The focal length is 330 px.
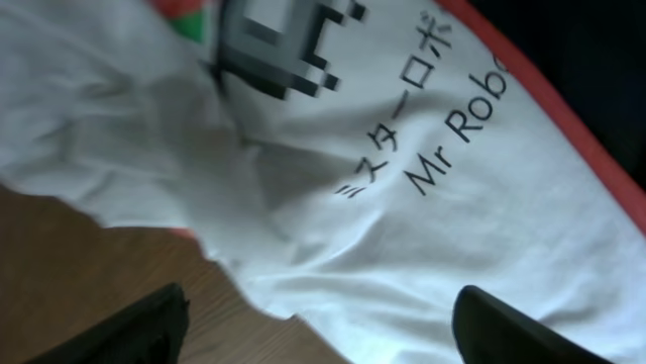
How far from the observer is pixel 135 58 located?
0.535 ft

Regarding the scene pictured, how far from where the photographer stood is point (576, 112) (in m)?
0.147

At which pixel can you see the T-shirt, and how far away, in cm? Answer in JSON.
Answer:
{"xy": [384, 143], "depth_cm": 15.9}

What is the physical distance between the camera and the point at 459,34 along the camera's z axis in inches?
5.57

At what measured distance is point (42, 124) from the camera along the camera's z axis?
17.6cm

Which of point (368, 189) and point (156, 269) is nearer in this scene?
point (368, 189)

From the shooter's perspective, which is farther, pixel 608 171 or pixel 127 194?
pixel 127 194

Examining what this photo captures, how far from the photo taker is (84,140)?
173 mm

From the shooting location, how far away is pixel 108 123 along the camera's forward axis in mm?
171

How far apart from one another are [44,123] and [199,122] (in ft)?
0.289

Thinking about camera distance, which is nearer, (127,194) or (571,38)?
(571,38)

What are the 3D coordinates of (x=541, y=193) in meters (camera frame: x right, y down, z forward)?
(0.107, 0.006, 0.157)

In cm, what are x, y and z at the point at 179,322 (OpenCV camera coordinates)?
(-3.9, 3.9, 9.1)

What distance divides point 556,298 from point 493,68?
0.124m

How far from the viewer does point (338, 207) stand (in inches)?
6.72

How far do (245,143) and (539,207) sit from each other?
150mm

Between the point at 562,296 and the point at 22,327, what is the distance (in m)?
0.355

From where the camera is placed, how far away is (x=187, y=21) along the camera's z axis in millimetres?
153
